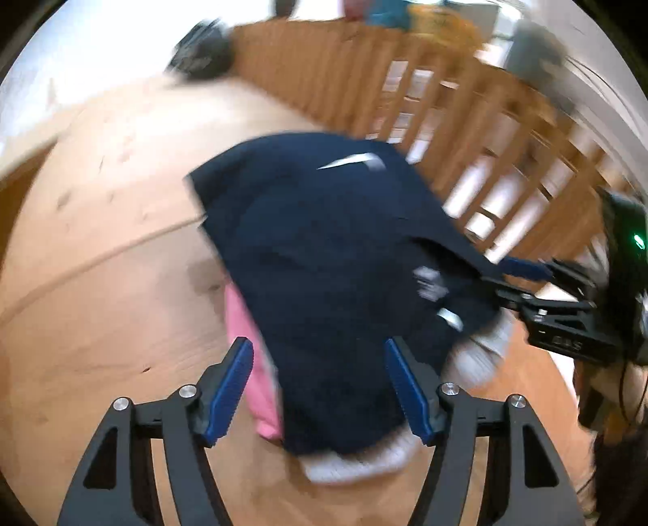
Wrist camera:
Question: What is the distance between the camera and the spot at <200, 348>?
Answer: 0.167 meters

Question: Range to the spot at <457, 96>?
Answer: 0.258 meters

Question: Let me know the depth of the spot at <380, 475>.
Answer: 0.136 meters

